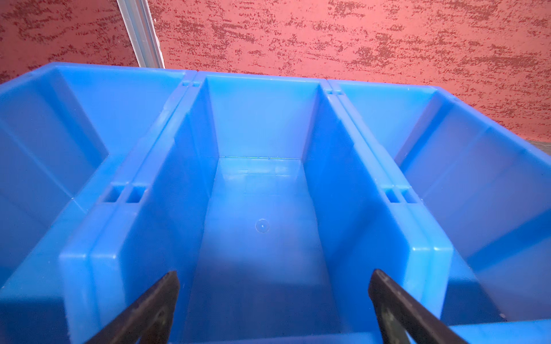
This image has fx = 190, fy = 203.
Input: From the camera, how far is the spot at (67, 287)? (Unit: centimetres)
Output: 7.8 cm
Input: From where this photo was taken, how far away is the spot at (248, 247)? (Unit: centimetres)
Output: 20.1 cm
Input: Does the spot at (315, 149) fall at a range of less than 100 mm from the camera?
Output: nope
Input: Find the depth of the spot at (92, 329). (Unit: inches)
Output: 3.3 in
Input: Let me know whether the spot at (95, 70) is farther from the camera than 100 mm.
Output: yep
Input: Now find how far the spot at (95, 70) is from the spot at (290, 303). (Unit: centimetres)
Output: 30.8 cm
